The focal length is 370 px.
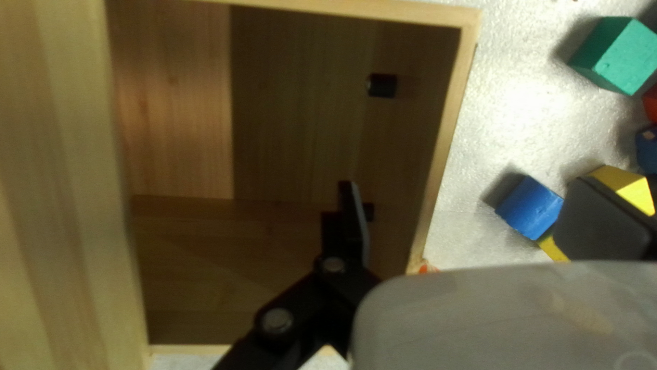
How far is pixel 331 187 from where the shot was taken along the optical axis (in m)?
0.294

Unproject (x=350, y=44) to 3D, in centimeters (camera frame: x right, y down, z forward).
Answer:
(1.6, -9.6, 24.7)

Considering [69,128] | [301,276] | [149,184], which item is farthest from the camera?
[149,184]

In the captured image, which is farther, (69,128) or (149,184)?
(149,184)

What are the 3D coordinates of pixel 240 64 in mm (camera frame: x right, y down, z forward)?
(-58, -83, 250)

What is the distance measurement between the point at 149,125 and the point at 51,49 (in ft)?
0.543

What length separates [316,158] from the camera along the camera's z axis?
28.3cm

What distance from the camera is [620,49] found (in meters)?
0.242

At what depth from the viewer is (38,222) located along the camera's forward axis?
0.129 metres

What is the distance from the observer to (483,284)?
0.257ft

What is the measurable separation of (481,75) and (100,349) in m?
0.285

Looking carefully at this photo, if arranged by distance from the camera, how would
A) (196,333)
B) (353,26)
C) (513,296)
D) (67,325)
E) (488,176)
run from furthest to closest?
(488,176)
(353,26)
(196,333)
(67,325)
(513,296)

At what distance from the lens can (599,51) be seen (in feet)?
0.811

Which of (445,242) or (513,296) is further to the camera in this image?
(445,242)

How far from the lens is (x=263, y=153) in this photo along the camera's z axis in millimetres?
279

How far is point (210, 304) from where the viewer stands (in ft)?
0.634

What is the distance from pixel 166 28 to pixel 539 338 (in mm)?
257

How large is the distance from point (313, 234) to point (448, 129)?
14.7 cm

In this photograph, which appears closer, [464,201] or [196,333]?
[196,333]

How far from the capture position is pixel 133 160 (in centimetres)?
27.4

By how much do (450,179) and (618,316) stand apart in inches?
9.73

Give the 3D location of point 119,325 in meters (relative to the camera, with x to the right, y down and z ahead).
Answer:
(-0.086, 0.057, 0.153)
